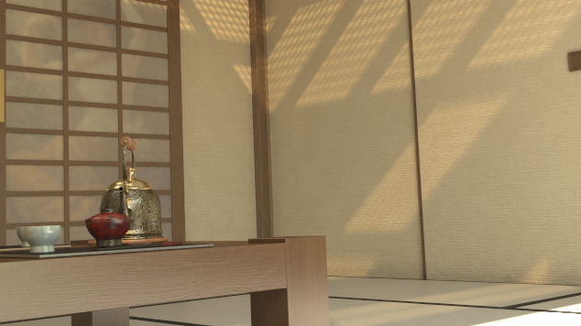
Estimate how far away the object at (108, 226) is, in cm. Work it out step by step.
Edge pixels: (85, 222), (131, 221)
Physical span ≈ 10.1 cm
Apparent span = sqrt((131 - 85)^2 + (222 - 221)^2) = 46 px
Focal length ≈ 810 px
Distance from the camera = focal length * physical span / apparent span = 810 * 10.1 / 46 = 177.8 cm
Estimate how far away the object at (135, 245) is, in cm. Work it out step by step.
Edge pixels: (95, 245), (184, 244)
Physical span ≈ 18.2 cm
Apparent span = sqrt((184 - 95)^2 + (245 - 244)^2) = 89 px
Distance from the camera = focal length * physical span / apparent span = 810 * 18.2 / 89 = 165.6 cm
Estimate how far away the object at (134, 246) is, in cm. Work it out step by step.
Edge pixels: (96, 246), (173, 244)
Physical span ≈ 15.9 cm
Apparent span = sqrt((173 - 96)^2 + (246 - 244)^2) = 77 px
Distance from the camera = focal length * physical span / apparent span = 810 * 15.9 / 77 = 167.3 cm
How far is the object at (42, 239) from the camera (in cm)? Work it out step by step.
Edge pixels: (22, 232), (61, 232)
Physical span ≈ 7.8 cm
Apparent span = 61 - 22 = 39 px
Distance from the camera = focal length * physical span / apparent span = 810 * 7.8 / 39 = 162.0 cm
